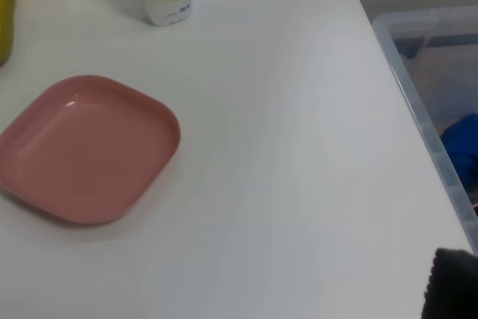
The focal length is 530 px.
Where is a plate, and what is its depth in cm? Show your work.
Position in the image: (80, 155)
Opposite edges: (19, 115), (152, 181)
Size in the image = sqrt((152 - 19)^2 + (181 - 115)^2) = 148 px
Physical size: about 13.1 cm
Depth = focal length * physical size / size in the image = 530 * 13.1 / 148 = 46.9 cm
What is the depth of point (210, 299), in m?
0.38
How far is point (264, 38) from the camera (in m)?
0.54
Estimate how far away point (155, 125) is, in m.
0.47
